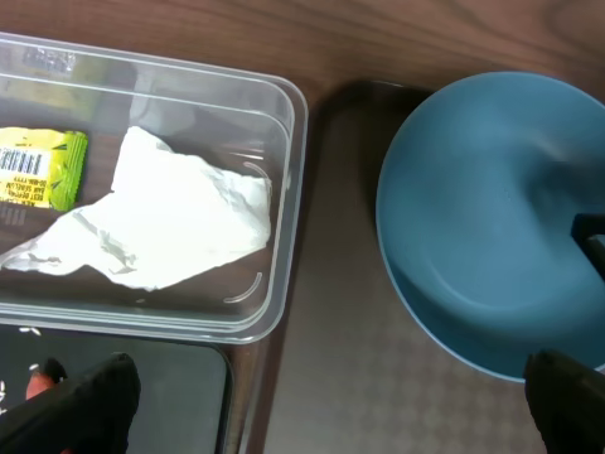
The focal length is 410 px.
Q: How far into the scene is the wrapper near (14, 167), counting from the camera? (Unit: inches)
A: Depth: 10.6 inches.
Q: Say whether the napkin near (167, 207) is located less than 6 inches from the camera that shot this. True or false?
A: false
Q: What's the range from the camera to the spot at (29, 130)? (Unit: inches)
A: I'd estimate 11.0 inches.
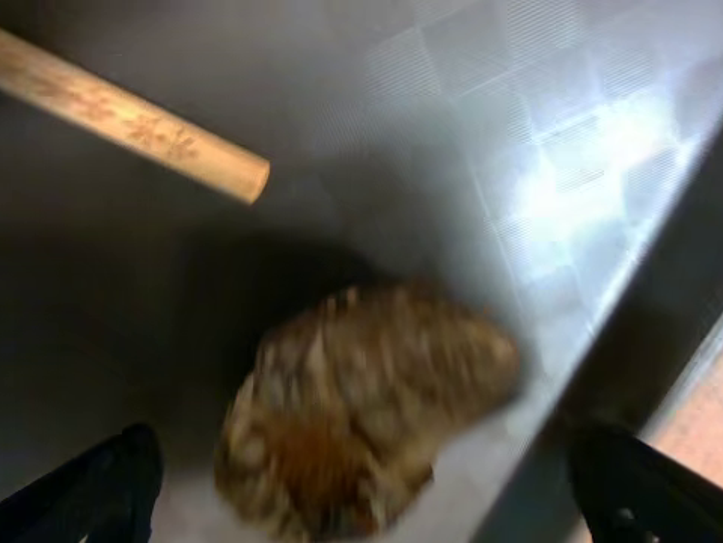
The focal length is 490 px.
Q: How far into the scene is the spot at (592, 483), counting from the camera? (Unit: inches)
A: Depth: 3.4 inches.
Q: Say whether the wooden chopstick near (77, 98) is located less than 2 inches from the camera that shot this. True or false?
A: false
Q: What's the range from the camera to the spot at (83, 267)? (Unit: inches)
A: I'd estimate 3.3 inches.
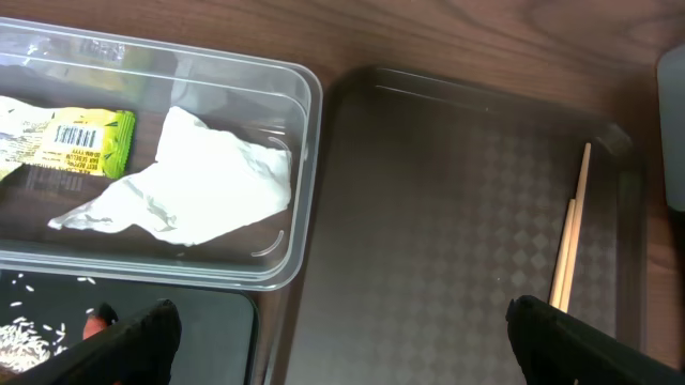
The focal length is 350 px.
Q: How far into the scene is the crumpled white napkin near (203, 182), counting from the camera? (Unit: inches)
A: Depth: 10.5 inches.
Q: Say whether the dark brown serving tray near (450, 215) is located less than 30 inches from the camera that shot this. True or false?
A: true
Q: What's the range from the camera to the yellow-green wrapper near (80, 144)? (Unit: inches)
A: I'd estimate 10.0 inches.
